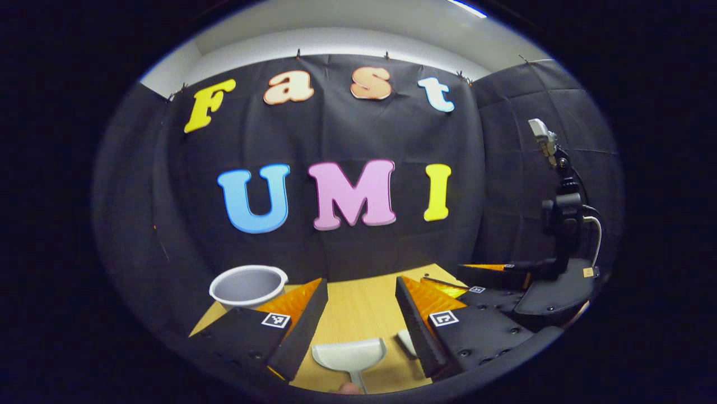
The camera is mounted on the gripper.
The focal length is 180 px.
Please report the distance between the lens and the spot at (487, 220). In inches, please. Roughly is fine. 22 inches.
I want to know how far the spot at (339, 134) is from the camera. In inches, please. Roughly is fine. 18 inches.
Quick one: depth of the spot at (495, 125)? In inches, please. Roughly is fine. 19 inches.
